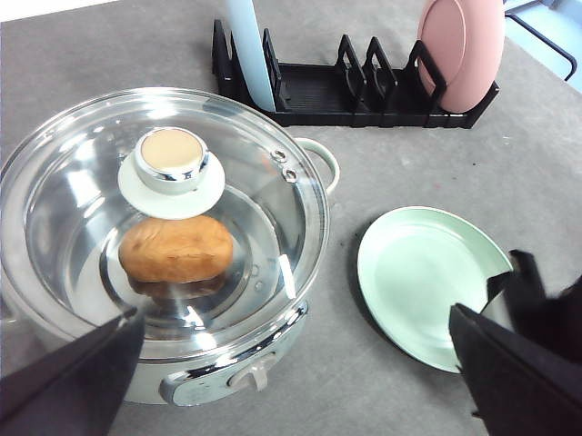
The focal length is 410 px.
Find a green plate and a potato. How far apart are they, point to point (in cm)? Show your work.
Green plate: pixel (425, 261), depth ≈ 51.1 cm
Potato: pixel (160, 250), depth ≈ 33.8 cm
Difference in the image plane ≈ 26.9 cm
Depth difference = 51.1 - 33.8 = 17.3 cm
Straight-line distance = sqrt(difference in the image plane^2 + depth difference^2) = sqrt(26.9^2 + 17.3^2) = 32.0 cm
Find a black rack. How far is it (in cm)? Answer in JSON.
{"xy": [344, 93], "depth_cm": 64.4}
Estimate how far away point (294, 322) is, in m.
0.306
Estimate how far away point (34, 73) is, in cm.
53.8
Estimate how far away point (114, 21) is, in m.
0.632
